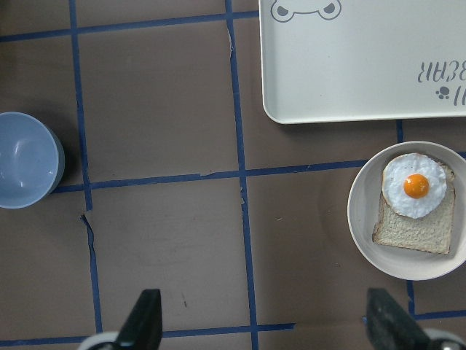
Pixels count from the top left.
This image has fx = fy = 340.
1. which way to nudge the arm for the bread, left or right
Right
2. which way to nudge the arm for the fried egg, left or right
Right
3. tcp to the fried egg along the approach axis, how far
Answer in cm. No need to be exact.
32 centimetres
4. If the end effector travels 50 centimetres straight along where it's pointed, does it stop short of the bread?
No
